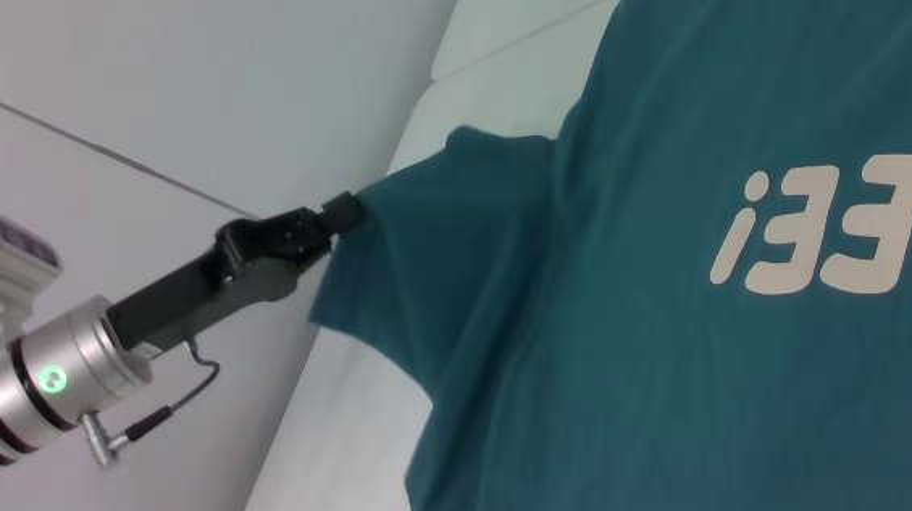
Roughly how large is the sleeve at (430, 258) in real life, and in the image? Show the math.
Real size ≈ 15.5 cm
Opposite edges: (378, 349), (501, 139)
Apparent size = sqrt((501 - 378)^2 + (349 - 139)^2) = 243 px
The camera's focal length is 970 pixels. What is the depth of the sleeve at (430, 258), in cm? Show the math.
Distance = focal length * real size / apparent size = 970 * 15.5 / 243 = 61.9 cm
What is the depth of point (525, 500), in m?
0.451
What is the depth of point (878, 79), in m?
0.383
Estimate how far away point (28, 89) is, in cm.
77.4
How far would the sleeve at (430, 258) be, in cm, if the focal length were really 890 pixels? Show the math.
Distance = focal length * real size / apparent size = 890 * 15.5 / 243 = 56.8 cm
